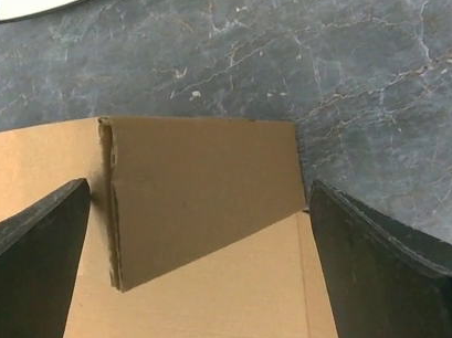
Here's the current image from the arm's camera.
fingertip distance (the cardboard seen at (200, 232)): 0.040 meters
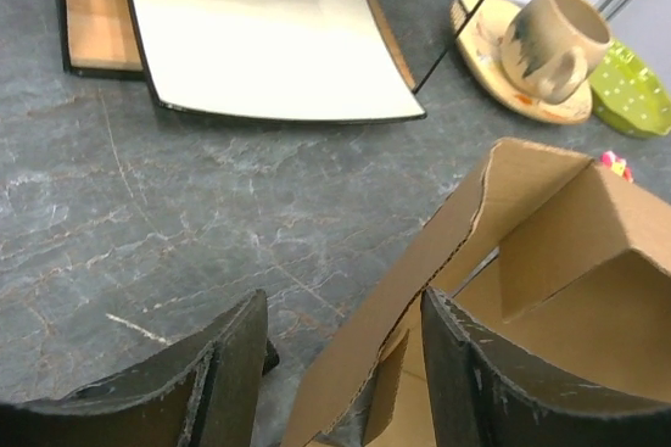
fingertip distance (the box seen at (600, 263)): 0.099 meters
